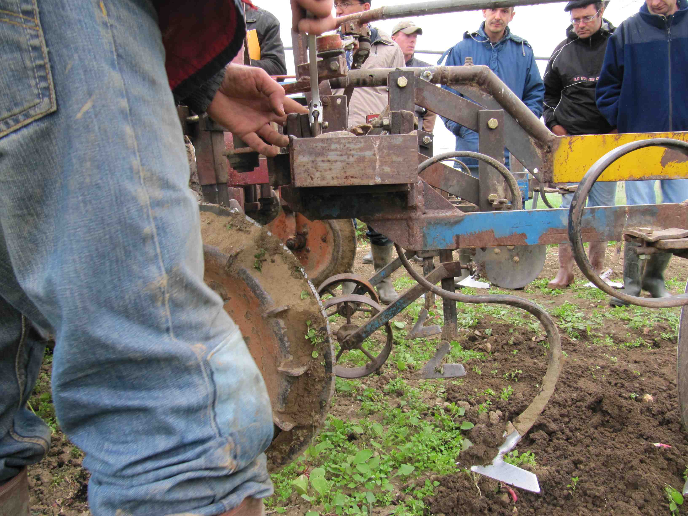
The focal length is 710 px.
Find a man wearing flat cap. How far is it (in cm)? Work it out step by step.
Pixel: (408, 47)
Opposite edges: (404, 20), (429, 131)
Apparent size = sqrt((429 - 404)^2 + (131 - 20)^2) = 114 px
Real size: about 68.9 cm
Distance from the camera = focal length * real size / apparent size = 710 * 68.9 / 114 = 429.1 cm
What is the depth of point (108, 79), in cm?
119.6
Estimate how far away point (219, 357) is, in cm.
124.6
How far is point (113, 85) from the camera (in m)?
1.197
